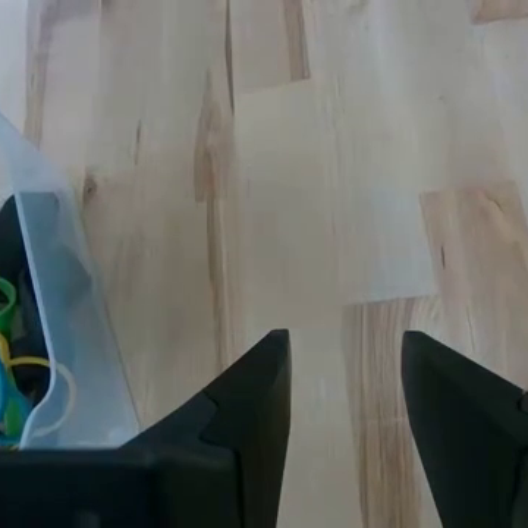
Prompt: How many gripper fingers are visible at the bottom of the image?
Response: Two fingers

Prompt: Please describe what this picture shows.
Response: Two black gripper fingers extend over a light wooden surface, with a translucent plastic container holding colorful and dark items at the left edge.

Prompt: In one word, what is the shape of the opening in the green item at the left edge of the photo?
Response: Round

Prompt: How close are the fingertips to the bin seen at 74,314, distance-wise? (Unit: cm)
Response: 17.5

